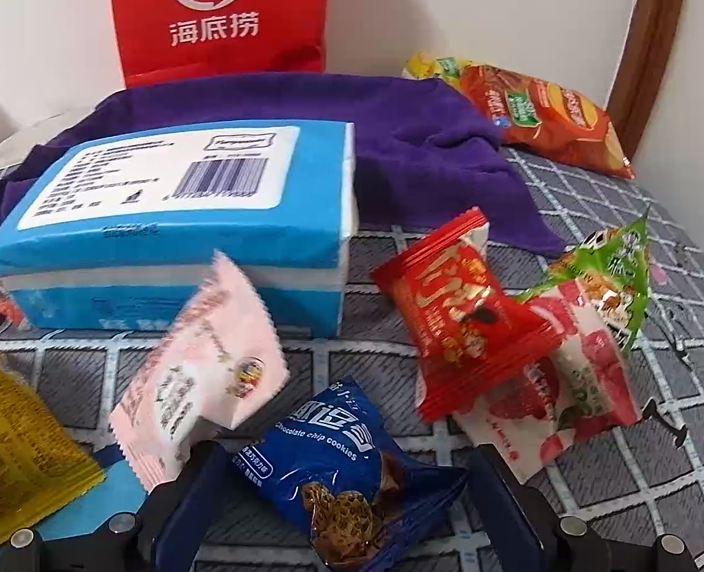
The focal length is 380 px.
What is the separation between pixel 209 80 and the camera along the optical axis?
0.32 metres

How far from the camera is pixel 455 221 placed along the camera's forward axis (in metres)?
0.15

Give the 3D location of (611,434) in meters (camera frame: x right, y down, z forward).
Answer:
(0.112, 0.058, 0.125)

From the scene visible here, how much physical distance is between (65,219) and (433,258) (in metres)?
0.14

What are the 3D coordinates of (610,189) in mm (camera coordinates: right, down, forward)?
(256, -108, 308)

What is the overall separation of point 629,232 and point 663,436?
9.6cm

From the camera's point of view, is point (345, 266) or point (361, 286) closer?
point (345, 266)

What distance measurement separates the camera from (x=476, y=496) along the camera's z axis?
9.1 cm

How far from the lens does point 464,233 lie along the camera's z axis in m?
0.14

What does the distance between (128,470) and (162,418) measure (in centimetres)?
3.2

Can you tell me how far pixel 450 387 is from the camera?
0.405ft

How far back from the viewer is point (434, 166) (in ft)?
0.63

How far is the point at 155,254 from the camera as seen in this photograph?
0.12 m

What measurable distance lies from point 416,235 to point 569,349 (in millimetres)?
107

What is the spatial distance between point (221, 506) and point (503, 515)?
0.08 meters

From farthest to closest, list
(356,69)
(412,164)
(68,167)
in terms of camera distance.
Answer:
1. (356,69)
2. (412,164)
3. (68,167)

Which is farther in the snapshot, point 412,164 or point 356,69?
point 356,69

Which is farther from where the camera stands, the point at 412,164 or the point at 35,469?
the point at 412,164

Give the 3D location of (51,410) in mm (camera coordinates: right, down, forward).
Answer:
(-123, 44, 112)

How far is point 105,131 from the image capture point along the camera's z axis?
0.28m

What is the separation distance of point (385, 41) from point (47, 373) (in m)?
0.51

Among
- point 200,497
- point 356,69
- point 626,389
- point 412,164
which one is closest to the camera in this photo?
point 200,497

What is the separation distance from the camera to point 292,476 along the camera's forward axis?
9.6 centimetres
